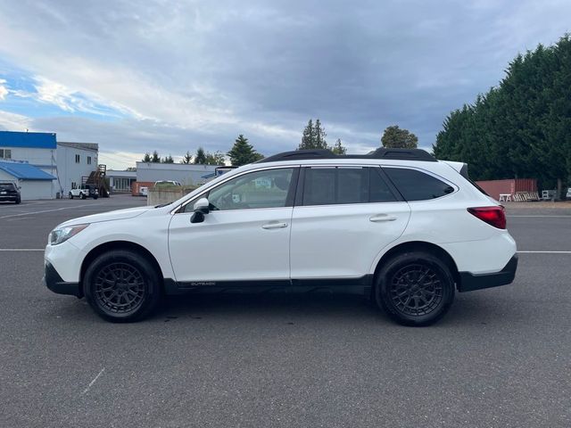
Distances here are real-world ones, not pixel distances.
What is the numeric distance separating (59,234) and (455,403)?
431cm

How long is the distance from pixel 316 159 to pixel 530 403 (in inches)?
124

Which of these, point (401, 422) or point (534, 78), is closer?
point (401, 422)

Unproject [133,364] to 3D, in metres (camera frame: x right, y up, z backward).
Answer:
(-1.34, -1.32, -4.15)

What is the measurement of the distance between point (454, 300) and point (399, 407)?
3143mm

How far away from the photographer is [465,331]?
501 centimetres

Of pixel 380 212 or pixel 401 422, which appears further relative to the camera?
pixel 380 212

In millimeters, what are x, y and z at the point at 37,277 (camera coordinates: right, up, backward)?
(-3943, -1016, -7527)

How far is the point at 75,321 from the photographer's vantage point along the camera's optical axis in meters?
5.32

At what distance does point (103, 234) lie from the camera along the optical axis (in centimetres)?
507

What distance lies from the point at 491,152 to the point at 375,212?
1281 inches

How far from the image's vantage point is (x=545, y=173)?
3169 cm

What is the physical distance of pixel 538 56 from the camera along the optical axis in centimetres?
2975

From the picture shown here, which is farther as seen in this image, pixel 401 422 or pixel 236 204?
pixel 236 204

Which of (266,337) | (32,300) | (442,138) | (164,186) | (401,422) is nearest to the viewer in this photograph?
(401,422)

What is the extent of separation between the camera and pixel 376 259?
5.05 m

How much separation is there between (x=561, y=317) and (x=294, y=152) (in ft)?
11.8

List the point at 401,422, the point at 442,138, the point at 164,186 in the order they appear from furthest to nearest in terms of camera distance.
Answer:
the point at 442,138, the point at 164,186, the point at 401,422

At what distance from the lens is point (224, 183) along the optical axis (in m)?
5.27

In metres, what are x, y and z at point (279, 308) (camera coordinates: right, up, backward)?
(-0.07, -1.18, -5.85)

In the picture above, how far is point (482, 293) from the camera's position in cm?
659

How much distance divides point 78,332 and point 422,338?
11.7 ft

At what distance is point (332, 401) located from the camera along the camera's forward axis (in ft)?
11.4
